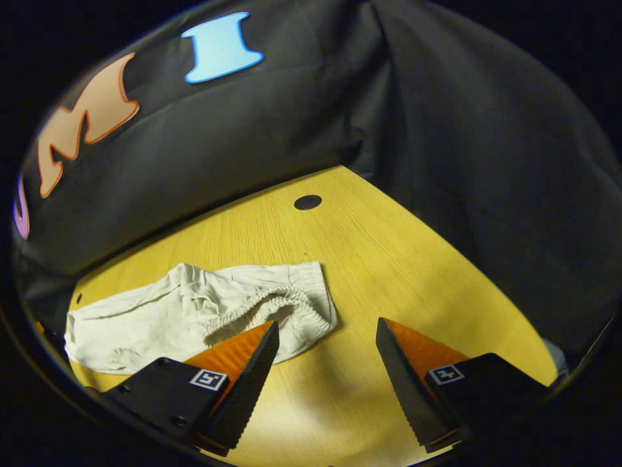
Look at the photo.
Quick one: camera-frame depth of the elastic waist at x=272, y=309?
About 20.3 cm

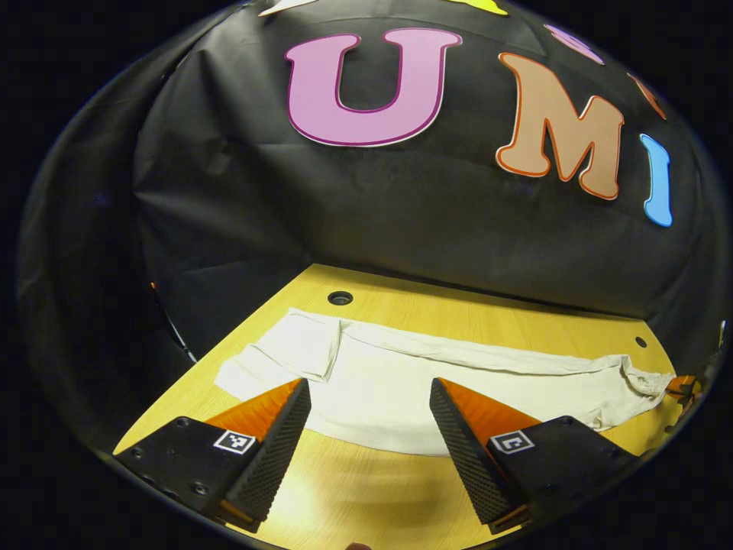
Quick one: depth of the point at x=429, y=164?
About 28.0 cm

